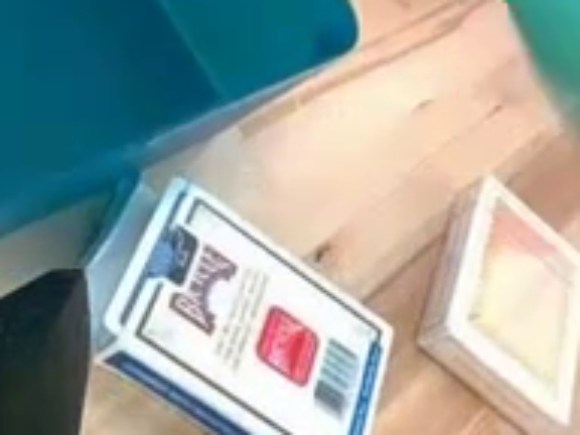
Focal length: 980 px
### Which is further into the scene, pixel 143,312 or pixel 209,49?
pixel 209,49

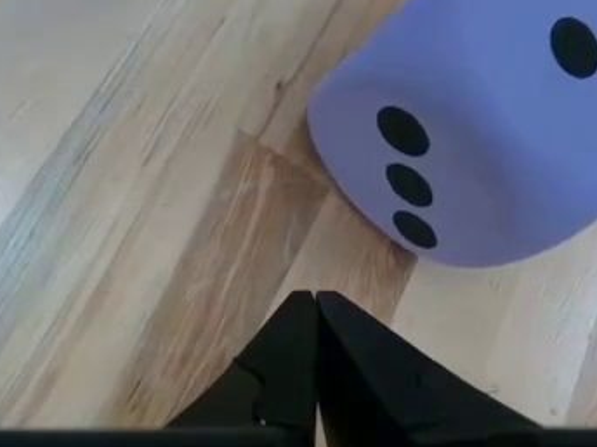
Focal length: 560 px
### Which is further into the scene, pixel 219,111 or pixel 66,392?
pixel 219,111

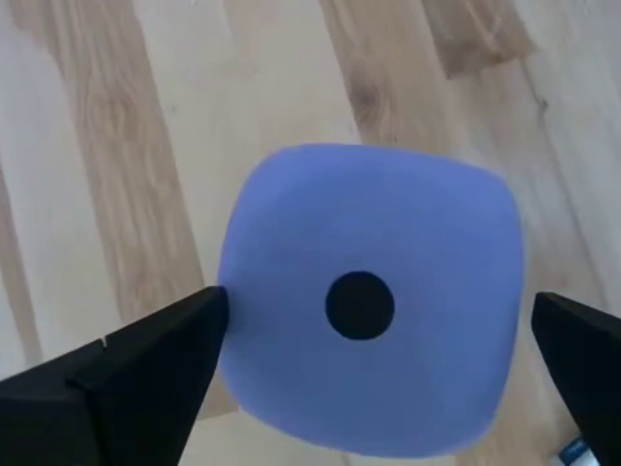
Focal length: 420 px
### Which is further into the scene, pixel 401,40 or pixel 35,231?
pixel 35,231

